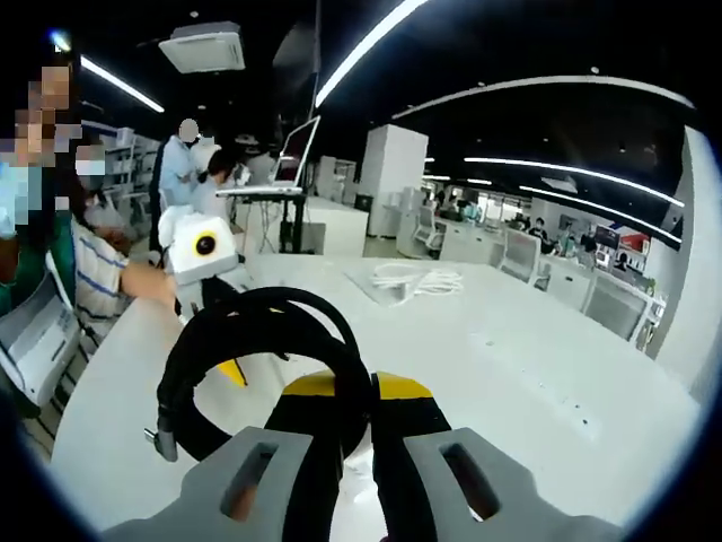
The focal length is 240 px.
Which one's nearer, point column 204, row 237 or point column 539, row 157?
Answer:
Point column 204, row 237.
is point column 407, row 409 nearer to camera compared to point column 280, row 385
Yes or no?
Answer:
Yes.
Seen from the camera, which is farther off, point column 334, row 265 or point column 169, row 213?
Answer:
My answer is point column 334, row 265.
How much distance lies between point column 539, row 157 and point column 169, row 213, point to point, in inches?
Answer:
Looks like 208.3 inches.
